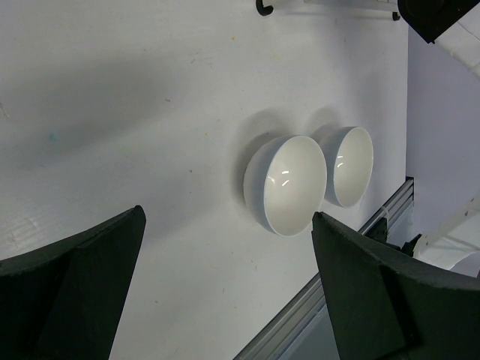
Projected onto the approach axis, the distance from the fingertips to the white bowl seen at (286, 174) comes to 18.3 cm.
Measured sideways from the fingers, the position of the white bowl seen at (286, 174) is 6.8 cm right.
